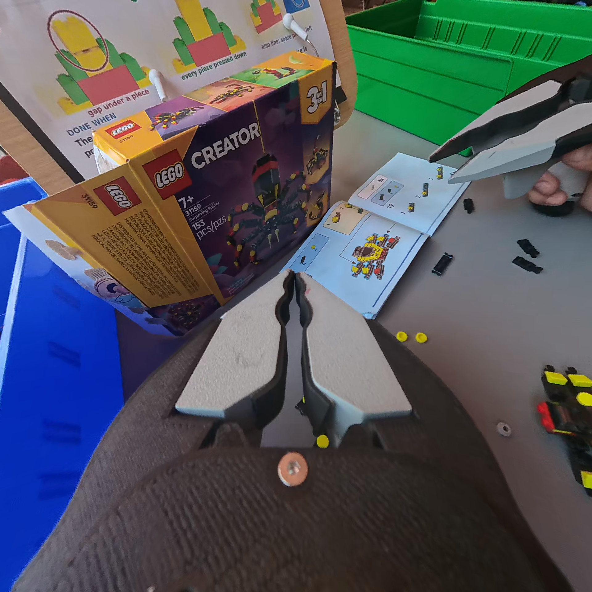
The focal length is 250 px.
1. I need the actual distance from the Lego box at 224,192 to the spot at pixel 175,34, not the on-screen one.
roughly 0.141 m
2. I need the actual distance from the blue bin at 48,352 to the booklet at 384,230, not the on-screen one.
roughly 0.267 m
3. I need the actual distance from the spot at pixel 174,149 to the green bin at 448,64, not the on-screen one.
roughly 0.343 m
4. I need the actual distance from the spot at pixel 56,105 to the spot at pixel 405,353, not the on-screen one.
roughly 0.254 m
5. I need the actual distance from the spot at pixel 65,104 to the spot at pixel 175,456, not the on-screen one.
roughly 0.234 m
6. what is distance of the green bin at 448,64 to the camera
The depth is 0.286 m.
